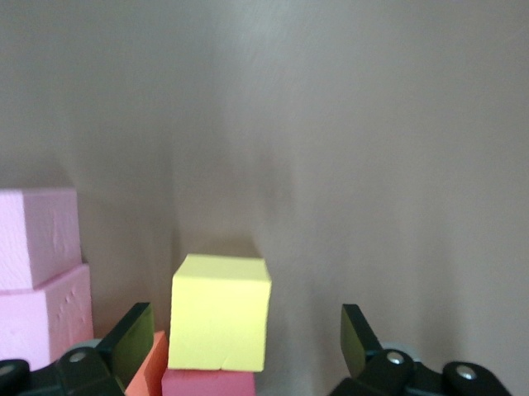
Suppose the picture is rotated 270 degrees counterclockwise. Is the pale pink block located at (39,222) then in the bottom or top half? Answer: top
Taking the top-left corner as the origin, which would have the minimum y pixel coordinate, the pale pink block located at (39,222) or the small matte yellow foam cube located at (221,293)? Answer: the pale pink block
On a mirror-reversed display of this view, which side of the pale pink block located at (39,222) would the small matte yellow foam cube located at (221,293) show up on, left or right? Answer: left
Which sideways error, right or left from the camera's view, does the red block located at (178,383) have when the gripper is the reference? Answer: left
